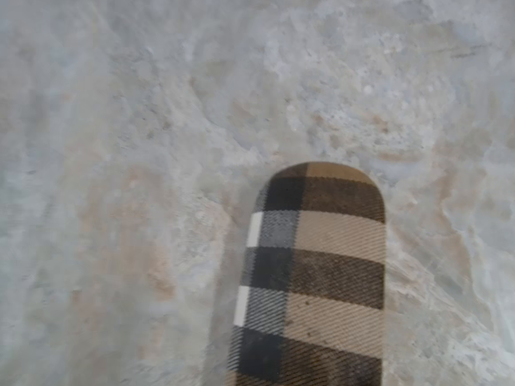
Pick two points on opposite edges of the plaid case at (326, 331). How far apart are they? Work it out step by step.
Real span: about 5.8 cm
Edge pixels: (234, 325), (382, 336)
Apparent span = sqrt((382 - 234)^2 + (336 - 325)^2) = 148 px
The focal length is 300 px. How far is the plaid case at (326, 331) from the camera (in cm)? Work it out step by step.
Distance from the camera = focal length * real span / apparent span = 300 * 5.8 / 148 = 11.8 cm
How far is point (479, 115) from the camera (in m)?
0.15
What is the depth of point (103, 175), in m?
0.21
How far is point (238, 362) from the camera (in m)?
0.12
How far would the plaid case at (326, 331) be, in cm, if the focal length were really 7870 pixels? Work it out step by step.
Distance from the camera = focal length * real span / apparent span = 7870 * 5.8 / 148 = 308.4 cm
